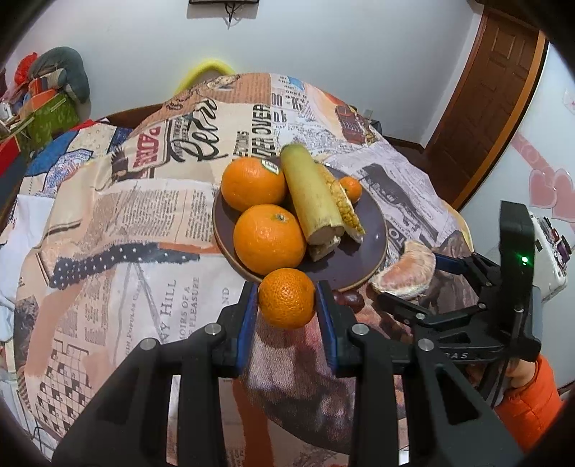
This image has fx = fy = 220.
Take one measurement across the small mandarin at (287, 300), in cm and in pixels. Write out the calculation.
Real size ~ 3.6 cm
Endpoints: (287, 267), (287, 329)
Size in pixels = 329 - 267 = 62 px
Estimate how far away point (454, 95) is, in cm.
135.3
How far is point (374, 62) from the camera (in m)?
1.21
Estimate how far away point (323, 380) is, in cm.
13.7
